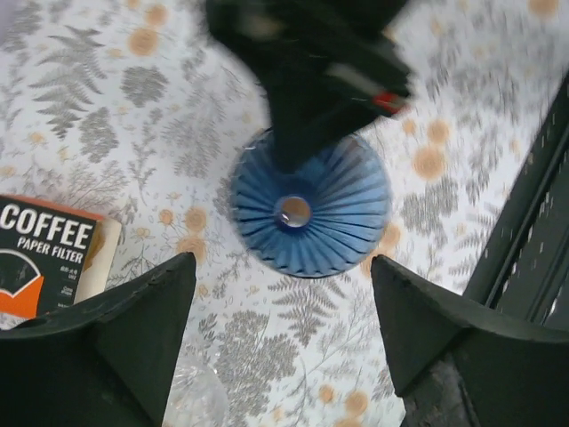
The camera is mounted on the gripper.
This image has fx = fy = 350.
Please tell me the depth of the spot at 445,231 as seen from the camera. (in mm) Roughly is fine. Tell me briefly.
Roughly 441 mm.
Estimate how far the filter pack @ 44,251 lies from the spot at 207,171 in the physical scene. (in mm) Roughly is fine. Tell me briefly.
Straight line: 208 mm.
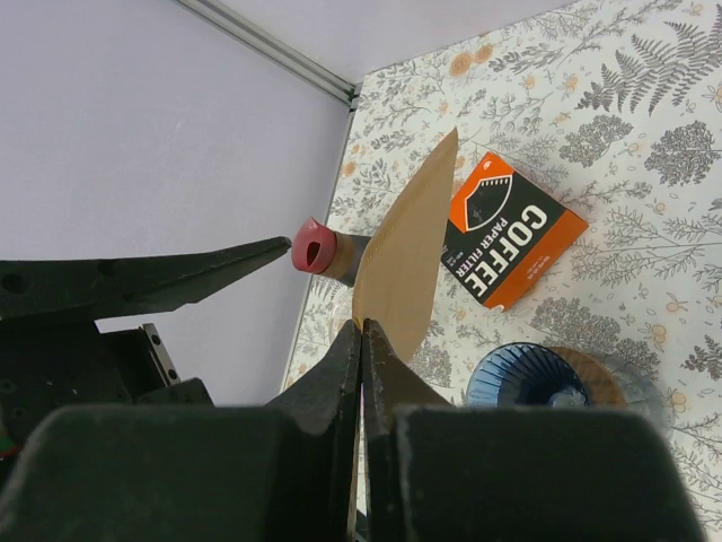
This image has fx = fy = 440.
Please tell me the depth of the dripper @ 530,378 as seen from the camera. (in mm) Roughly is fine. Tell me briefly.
Roughly 357 mm.
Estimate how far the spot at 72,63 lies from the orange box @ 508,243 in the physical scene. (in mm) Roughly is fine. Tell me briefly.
Straight line: 638 mm.
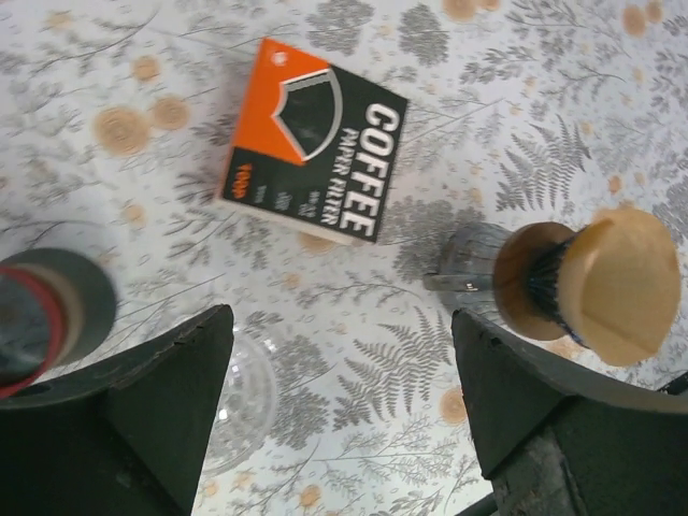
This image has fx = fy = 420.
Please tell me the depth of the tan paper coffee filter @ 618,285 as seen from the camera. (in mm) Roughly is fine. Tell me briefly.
Roughly 309 mm.
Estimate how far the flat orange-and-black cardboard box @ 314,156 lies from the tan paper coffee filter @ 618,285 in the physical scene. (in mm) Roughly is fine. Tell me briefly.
Straight line: 249 mm.
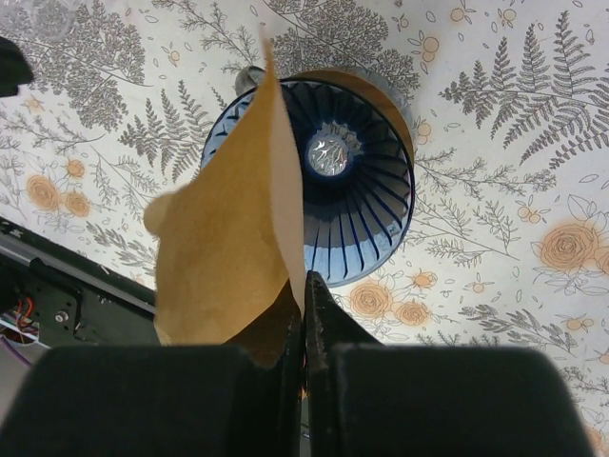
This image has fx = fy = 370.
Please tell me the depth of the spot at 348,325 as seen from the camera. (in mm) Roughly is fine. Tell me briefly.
Roughly 89 mm.
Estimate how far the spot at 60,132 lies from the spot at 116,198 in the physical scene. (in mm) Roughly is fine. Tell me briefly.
Straight line: 80 mm.
